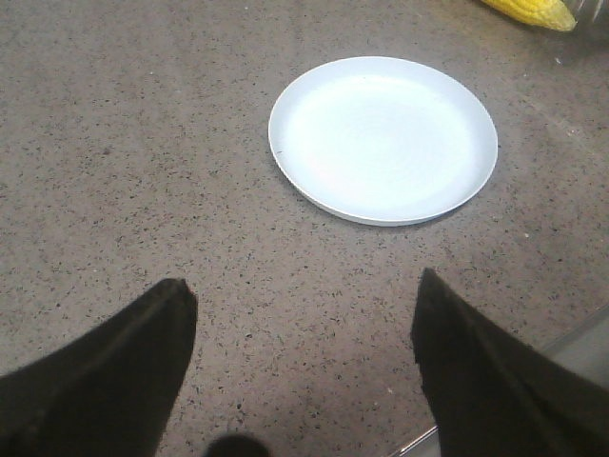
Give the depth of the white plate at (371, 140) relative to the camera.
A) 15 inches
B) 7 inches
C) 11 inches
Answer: A
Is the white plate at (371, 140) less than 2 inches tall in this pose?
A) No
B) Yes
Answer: B
